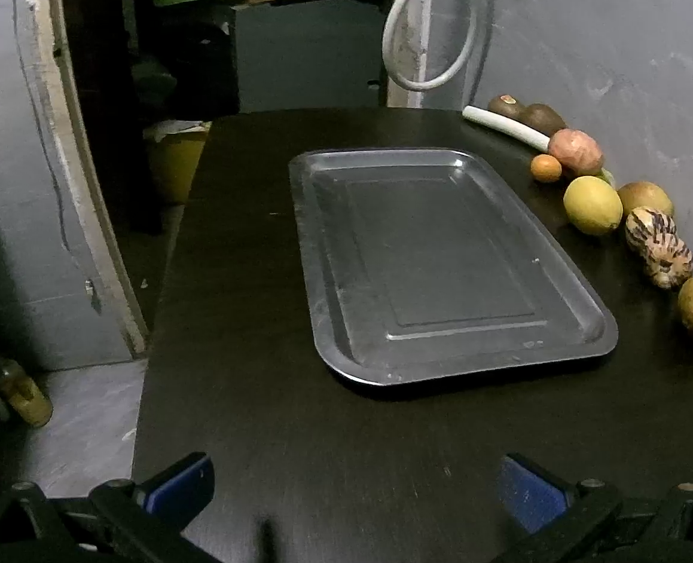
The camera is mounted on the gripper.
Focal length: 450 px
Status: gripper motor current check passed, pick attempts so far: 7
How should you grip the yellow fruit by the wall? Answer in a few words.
Gently, around its sides

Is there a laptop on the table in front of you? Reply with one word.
No

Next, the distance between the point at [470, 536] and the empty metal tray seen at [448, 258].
The real-world distance between the point at [470, 536] and the empty metal tray seen at [448, 258] is approximately 212 mm.

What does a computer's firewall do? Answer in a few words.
Filters network traffic

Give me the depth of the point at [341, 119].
The distance from the camera to the point at [341, 119] is 583 mm.

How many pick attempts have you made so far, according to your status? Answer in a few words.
7 attempts

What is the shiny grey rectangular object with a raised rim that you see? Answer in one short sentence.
It is a metal tray.

